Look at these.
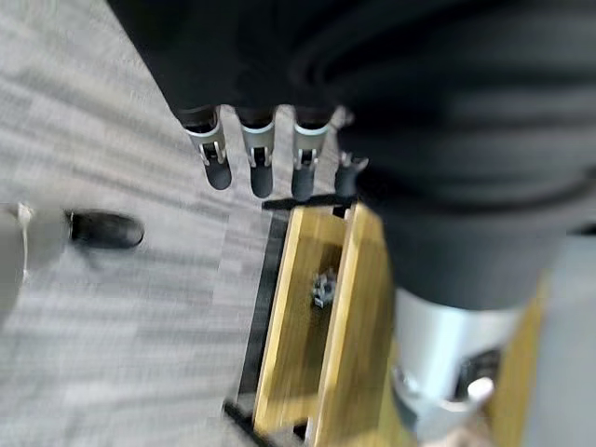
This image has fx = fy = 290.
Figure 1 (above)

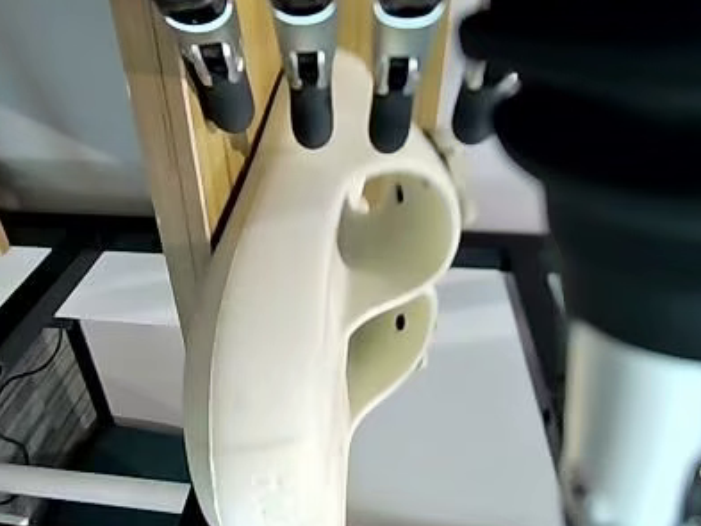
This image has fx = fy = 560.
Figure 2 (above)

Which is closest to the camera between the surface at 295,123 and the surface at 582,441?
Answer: The surface at 582,441
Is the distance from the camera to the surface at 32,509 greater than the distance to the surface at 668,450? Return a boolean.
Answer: True
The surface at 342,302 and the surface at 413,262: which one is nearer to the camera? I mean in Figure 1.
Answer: The surface at 413,262
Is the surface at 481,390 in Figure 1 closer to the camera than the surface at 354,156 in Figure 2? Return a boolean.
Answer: True
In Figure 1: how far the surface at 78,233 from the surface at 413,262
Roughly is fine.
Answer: 612mm
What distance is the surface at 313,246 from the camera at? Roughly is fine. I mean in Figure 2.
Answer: 183mm
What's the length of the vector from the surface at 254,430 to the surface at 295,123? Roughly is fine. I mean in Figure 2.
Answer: 93mm
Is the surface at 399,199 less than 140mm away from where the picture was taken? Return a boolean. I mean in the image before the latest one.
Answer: True
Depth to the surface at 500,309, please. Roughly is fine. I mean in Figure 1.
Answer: 92mm
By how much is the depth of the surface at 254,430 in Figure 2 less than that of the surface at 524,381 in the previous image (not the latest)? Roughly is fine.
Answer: 337mm
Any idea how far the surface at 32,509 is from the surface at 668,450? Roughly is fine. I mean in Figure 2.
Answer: 1279mm
